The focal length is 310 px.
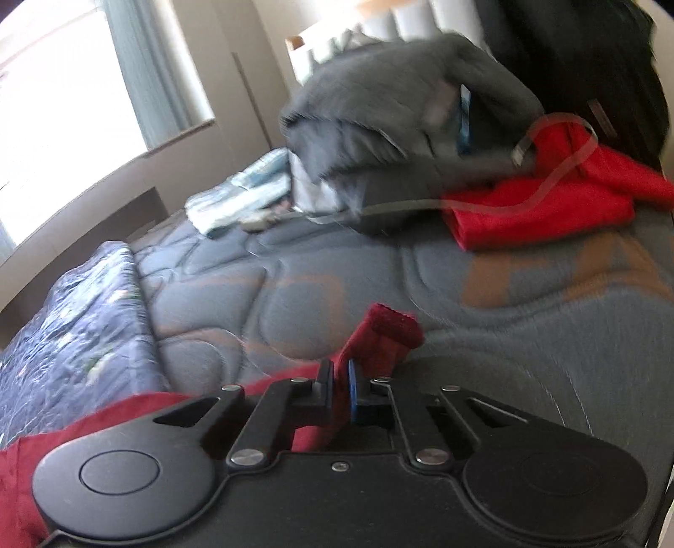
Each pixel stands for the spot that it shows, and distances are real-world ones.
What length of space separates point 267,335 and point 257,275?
14.1 cm

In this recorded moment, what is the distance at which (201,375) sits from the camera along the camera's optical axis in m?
0.28

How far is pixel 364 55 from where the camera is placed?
0.34 meters

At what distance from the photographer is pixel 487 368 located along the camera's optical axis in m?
0.20

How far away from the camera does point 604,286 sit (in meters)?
0.20

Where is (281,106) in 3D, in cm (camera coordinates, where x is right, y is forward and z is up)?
(-39.1, 176.6, 119.4)

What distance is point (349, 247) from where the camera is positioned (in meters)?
0.40

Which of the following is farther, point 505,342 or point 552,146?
point 552,146

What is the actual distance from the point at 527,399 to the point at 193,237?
770 millimetres

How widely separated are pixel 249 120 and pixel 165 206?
723 millimetres

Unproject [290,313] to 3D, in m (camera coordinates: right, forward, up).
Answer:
(-0.054, 0.327, -0.024)

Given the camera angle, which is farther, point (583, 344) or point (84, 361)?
point (84, 361)

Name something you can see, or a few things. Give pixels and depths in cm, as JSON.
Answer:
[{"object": "bright red garment", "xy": [543, 206], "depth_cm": 27.2}, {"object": "grey padded jacket", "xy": [392, 105], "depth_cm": 31.2}, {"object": "grey mattress", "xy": [484, 311], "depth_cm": 24.1}]

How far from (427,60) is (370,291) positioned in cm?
30.6

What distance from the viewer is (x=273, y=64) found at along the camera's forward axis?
162.6cm

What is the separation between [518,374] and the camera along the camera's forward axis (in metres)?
0.18

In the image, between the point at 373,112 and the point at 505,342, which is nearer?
the point at 505,342

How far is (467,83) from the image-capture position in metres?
0.34
